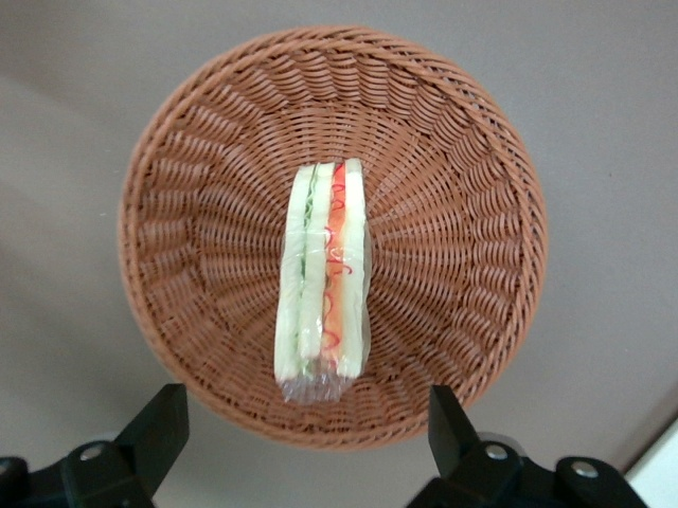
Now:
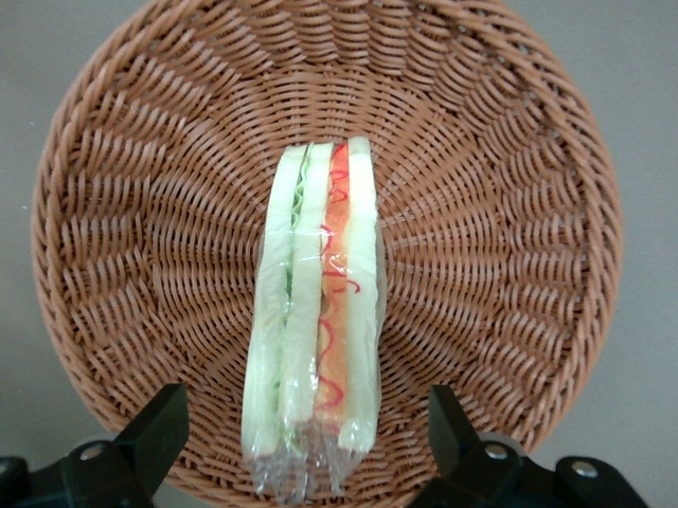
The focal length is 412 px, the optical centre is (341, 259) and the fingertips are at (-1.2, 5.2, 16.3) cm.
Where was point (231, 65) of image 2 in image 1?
[257, 105]
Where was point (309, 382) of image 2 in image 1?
[316, 331]
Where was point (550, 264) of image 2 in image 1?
[500, 250]
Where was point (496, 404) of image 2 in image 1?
[462, 357]
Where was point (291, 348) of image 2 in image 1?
[305, 311]
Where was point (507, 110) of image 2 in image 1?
[463, 136]
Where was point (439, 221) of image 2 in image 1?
[416, 219]
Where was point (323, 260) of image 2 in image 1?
[326, 252]
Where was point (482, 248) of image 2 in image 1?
[451, 238]
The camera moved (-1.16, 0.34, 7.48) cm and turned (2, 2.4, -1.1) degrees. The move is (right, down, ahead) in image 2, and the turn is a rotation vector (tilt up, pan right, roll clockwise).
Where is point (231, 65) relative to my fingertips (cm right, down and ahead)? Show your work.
Match in image 1: (257, 105)
Lens distortion: small
With the camera's turn undone = (257, 105) rotated by (-2, -2.4, 1.1) degrees = (243, 118)
Shift in y = 118 - 65 = 53 px
Pixels from centre = 118 - 259 = -141 px
Depth = (focal length · move down - pixels from centre · move ahead) / shift = (412 · 0.34 - (-141) · 7.48) / 53 = (140.08 - (-1054.68)) / 53 = 1194.76 / 53 = 22.5 cm
Right of the camera = (x - centre x) · depth / focal length = (231 - 341) · 22.5 / 412 = -6.0 cm
Down from the camera = (y - centre y) · depth / focal length = (65 - 259) · 22.5 / 412 = -10.6 cm
Offset = (right, down, depth) - fingertips = (-6.0, -10.6, 22.5) - (-1.2, 5.2, 16.3) = (-4.8, -15.8, 6.2) cm
Is that point where the fingertips would close? no
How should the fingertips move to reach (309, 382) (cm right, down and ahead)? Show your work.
Match in image 1: (316, 331)
Lens distortion: small
With the camera's turn undone = (316, 331) rotated by (-2, -2.4, 1.1) degrees = (297, 346)
Shift in y = 346 - 382 = -36 px
Pixels from centre = 346 - 259 = 87 px
Depth = (focal length · move down - pixels from centre · move ahead) / shift = (412 · 0.34 - 87 · 7.48) / (-36) = (140.08 - 650.76) / (-36) = -510.68 / (-36) = 14.2 cm
Right of the camera = (x - centre x) · depth / focal length = (309 - 341) · 14.2 / 412 = -1.1 cm
Down from the camera = (y - centre y) · depth / focal length = (382 - 259) · 14.2 / 412 = 4.2 cm
Offset = (right, down, depth) - fingertips = (-1.1, 4.2, 14.2) - (-1.2, 5.2, 16.3) = (0.1, -1.0, -2.1) cm
Is that point where the fingertips would close? maybe
